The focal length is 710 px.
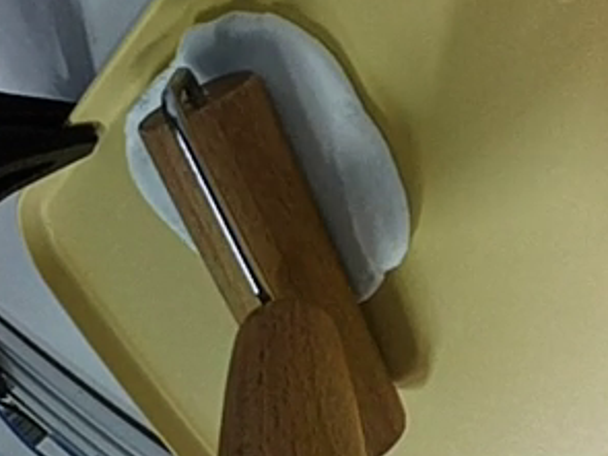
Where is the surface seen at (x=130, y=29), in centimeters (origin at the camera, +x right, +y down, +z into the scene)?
(-5.0, -5.7, 19.6)

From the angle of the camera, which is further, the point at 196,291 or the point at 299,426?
the point at 196,291

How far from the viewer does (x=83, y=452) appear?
1.429 feet

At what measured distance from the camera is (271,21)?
15.5 cm

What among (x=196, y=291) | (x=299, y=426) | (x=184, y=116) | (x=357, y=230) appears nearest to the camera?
(x=299, y=426)

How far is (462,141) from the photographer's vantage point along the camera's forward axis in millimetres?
147

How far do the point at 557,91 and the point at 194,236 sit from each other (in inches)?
3.24

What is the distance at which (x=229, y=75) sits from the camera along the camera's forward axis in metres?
0.16

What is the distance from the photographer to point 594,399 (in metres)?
0.16

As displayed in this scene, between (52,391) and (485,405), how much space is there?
0.980 feet

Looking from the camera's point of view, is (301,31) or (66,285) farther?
(66,285)

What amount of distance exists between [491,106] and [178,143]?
6.4cm

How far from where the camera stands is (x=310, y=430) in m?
0.11

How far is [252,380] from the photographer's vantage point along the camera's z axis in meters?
0.12

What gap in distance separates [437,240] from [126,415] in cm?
26.3

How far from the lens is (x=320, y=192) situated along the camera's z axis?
16.3cm

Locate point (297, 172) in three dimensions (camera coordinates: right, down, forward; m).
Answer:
(-0.001, -0.012, 0.158)

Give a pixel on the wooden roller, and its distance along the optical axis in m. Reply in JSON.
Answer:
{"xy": [240, 178], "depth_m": 0.148}
